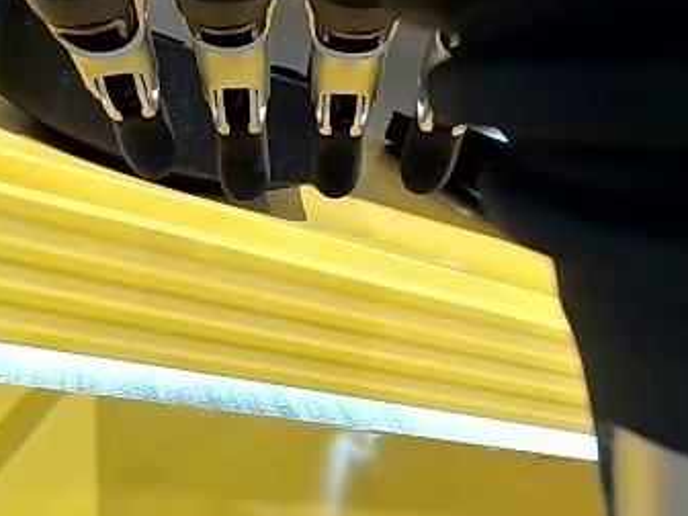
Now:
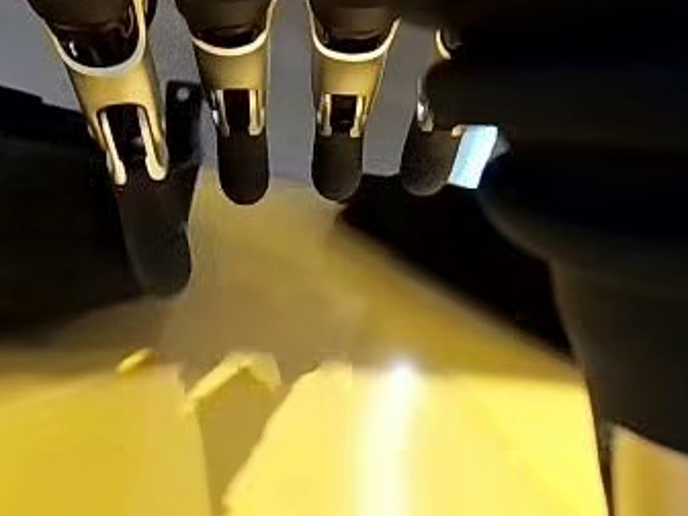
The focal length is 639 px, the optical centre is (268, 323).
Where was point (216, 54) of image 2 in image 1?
on the gripper
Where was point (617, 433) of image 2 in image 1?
on the gripper
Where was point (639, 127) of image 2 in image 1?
on the gripper
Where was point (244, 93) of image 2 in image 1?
on the gripper
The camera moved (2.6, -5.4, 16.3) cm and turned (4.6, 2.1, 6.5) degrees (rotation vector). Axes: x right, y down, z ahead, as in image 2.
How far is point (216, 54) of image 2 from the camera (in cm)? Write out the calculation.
Same point in image 1: it moves with the camera, so can't triangulate
Depth: about 14.7 cm
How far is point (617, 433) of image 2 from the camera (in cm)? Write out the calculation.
Same point in image 1: it moves with the camera, so can't triangulate
Depth: about 6.5 cm
